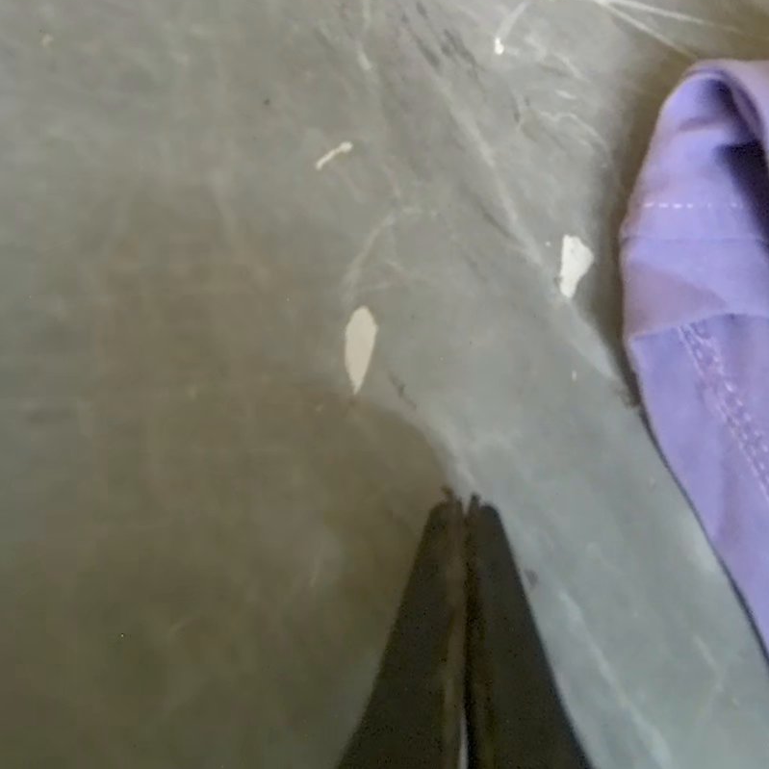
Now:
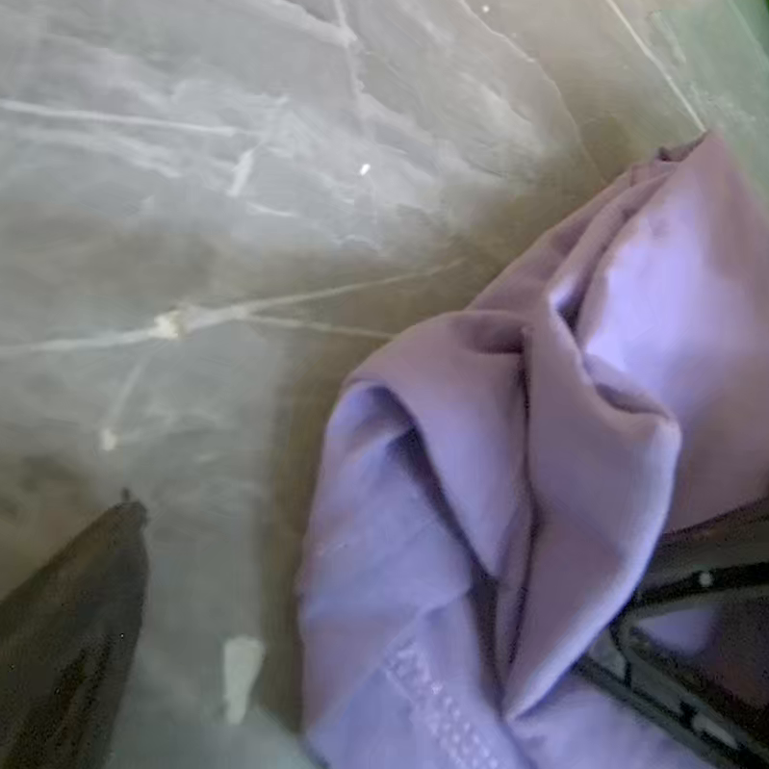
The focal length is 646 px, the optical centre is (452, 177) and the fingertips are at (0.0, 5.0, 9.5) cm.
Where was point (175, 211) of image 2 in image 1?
out of view
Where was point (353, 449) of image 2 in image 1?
[685, 130]
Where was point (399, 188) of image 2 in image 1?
out of view
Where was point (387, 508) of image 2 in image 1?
[709, 196]
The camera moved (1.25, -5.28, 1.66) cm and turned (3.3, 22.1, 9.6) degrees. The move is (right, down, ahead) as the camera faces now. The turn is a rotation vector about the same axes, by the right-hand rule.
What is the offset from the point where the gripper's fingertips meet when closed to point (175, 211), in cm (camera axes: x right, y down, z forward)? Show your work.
Same point in image 1: out of view, so can't triangulate
Depth ≈ 12.3 cm
Right of the camera = (x - centre x) * depth / focal length = (175 - 452) * 12.3 / 646 = -5.3 cm
Down from the camera = (y - centre y) * depth / focal length = (211 - 177) * 12.3 / 646 = 0.6 cm
From the fingertips = (right, down, depth) - fingertips = (-5.3, 0.6, 12.3) - (0.0, 5.0, 9.5) = (-5.3, -4.4, 2.8) cm
Would the fingertips close on that exact spot? no
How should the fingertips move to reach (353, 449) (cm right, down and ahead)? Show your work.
Same point in image 1: (685, 130)
Lens distortion: small
With the camera's turn undone = (685, 130) rotated by (-3.3, -22.1, -9.6) degrees = (420, 154)
Parallax in y = 154 - 449 = -295 px
Pixels from centre = 154 - 177 = -23 px
Depth = (focal length * move down - pixels from centre * move ahead) / parallax = (646 * (-5.28) - (-23) * 1.66) / (-295) = (-3410.88 - (-38.18)) / (-295) = -3372.7 / (-295) = 11.4 cm
Right of the camera ≈ -1.8 cm
Down from the camera ≈ 4.5 cm
From the fingertips = (right, down, depth) - fingertips = (-1.8, 4.5, 11.4) - (0.0, 5.0, 9.5) = (-1.8, -0.5, 1.9) cm
Would the fingertips close on that exact spot? no
